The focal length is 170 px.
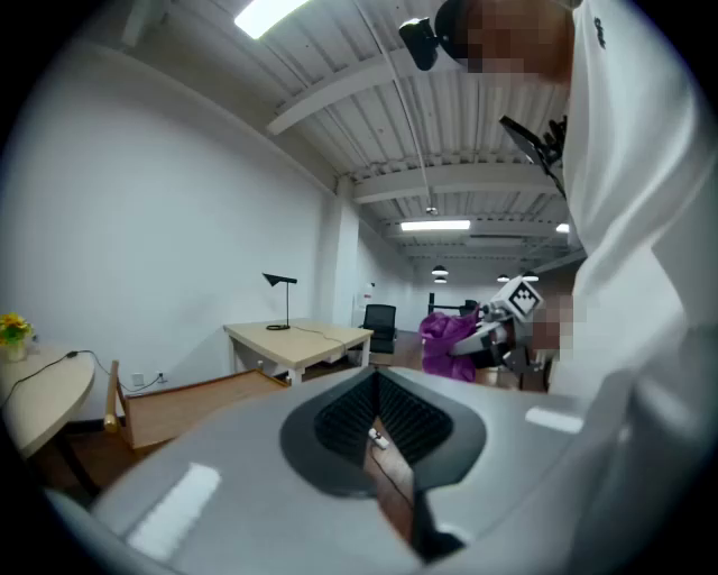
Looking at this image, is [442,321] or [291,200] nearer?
[442,321]

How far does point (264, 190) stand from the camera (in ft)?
4.796

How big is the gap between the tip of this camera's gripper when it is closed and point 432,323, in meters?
0.203

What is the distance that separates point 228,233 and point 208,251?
0.776 ft

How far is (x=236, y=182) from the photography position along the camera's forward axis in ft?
3.902

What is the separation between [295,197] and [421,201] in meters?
2.377

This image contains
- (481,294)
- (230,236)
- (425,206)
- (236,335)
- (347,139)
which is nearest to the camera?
(236,335)

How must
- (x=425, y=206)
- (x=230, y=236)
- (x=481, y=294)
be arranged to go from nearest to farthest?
(x=230, y=236), (x=425, y=206), (x=481, y=294)

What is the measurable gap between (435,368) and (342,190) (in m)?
2.736

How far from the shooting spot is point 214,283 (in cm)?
110.7

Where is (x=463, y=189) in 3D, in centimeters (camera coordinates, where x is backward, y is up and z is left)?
(-192.7, 128.4, -138.5)

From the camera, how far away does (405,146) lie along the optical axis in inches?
69.85

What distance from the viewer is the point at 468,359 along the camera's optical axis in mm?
241

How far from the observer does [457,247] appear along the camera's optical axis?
463.9 centimetres

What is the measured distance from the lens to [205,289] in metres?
1.040

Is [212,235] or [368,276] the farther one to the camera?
[368,276]

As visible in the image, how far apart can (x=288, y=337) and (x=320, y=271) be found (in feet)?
4.164

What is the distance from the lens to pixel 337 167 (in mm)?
2280

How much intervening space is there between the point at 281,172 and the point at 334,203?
0.979 metres

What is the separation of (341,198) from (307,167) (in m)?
0.704

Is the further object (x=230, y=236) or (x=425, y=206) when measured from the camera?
(x=425, y=206)

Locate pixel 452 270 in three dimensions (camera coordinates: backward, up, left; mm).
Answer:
(-4876, 414, -2808)

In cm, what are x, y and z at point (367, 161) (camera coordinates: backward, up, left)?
(-212.1, 175.8, -7.6)

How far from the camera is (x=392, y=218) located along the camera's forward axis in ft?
12.939

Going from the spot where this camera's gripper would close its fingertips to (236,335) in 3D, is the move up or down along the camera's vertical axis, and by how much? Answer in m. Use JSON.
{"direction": "down", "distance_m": 0.333}

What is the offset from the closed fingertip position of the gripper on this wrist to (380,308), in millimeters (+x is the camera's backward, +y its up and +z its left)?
(-2415, -322, -276)

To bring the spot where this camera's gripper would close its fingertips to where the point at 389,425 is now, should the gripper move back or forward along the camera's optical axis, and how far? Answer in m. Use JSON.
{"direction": "back", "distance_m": 0.022}
